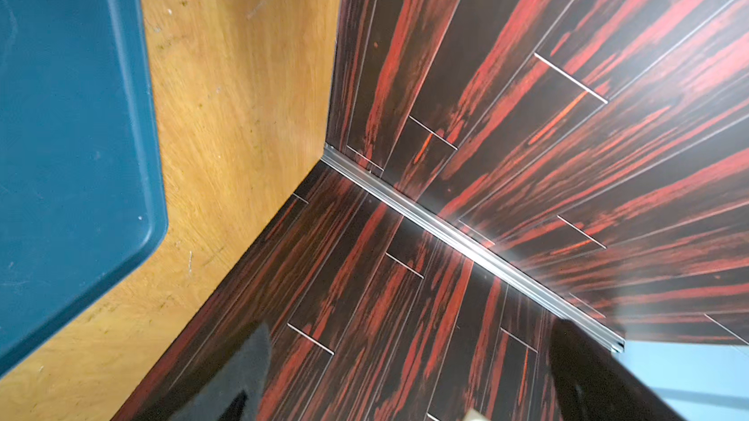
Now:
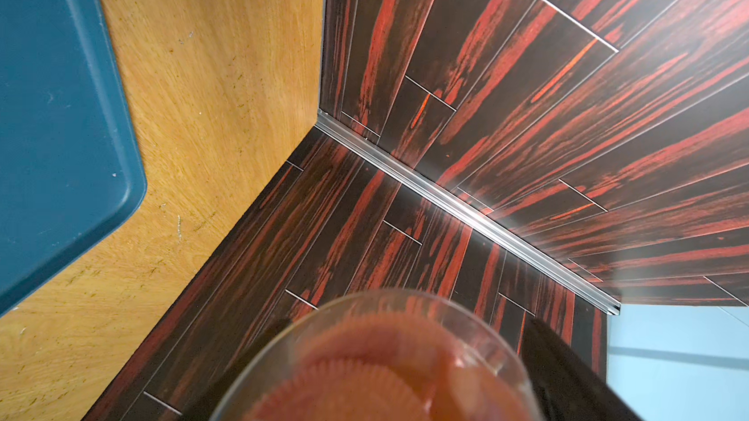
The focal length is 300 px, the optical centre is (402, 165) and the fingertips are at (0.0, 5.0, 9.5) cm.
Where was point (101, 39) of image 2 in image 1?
[146, 104]
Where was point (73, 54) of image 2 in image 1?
[121, 117]
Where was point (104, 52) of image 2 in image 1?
[147, 114]
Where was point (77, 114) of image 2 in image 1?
[116, 167]
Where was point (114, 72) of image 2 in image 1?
[153, 129]
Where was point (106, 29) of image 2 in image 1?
[151, 95]
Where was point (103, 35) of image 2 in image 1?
[148, 101]
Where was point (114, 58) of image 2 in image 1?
[154, 118]
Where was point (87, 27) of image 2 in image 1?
[135, 95]
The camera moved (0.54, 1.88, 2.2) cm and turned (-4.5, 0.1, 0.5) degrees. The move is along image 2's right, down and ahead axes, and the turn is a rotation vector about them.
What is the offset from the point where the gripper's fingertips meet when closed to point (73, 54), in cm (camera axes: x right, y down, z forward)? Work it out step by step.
In image 1: (121, 117)
Lens distortion: small
Corrected for the turn = (121, 117) rotated by (4.5, -0.1, -0.5) degrees = (115, 95)
Parallax in x = 115 - 73 = 42 px
Pixels from centre = 115 - 402 = -287 px
Depth = (focal length · move right - pixels from centre · move ahead) / parallax = (300 · 0.54 - (-287) · 2.2) / 42 = (162 - (-631.4)) / 42 = 793.4 / 42 = 18.9 cm
Right of the camera ≈ -20.8 cm
Down from the camera ≈ -6.5 cm
From the fingertips = (right, down, depth) - fingertips = (-20.8, -6.5, 18.9) - (0.0, 5.0, 9.5) = (-20.8, -11.5, 9.4) cm
Between the fingers? no
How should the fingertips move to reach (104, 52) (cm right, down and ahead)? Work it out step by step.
In image 1: (147, 114)
Lens distortion: small, but non-square pixels can throw off triangulation
Depth ≈ 20.0 cm
Right of the camera ≈ -20.0 cm
Down from the camera ≈ -7.1 cm
From the fingertips = (right, down, depth) - fingertips = (-20.0, -7.1, 20.0) - (0.0, 5.0, 9.5) = (-20.0, -12.1, 10.5) cm
Between the fingers? no
